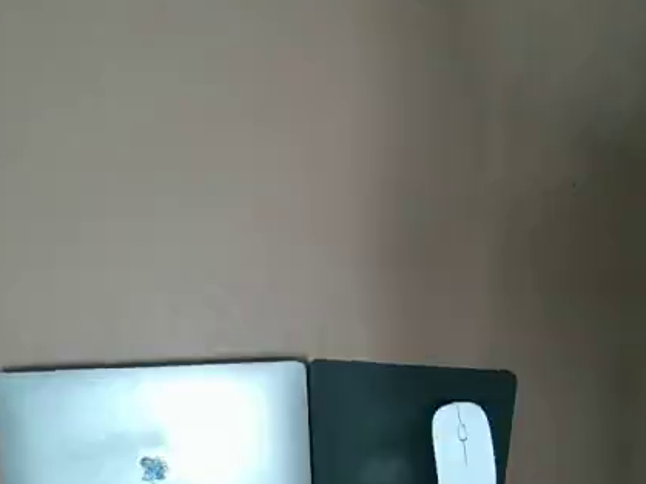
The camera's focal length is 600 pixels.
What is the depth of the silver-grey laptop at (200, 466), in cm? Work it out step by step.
Real size ~ 30.4 cm
Opposite edges: (3, 474), (308, 462)
Apparent size = sqrt((308 - 3)**2 + (474 - 462)**2) = 305 px
Distance from the camera = focal length * real size / apparent size = 600 * 30.4 / 305 = 59.8 cm
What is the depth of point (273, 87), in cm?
55.0
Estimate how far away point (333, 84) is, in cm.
55.1
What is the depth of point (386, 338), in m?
0.587
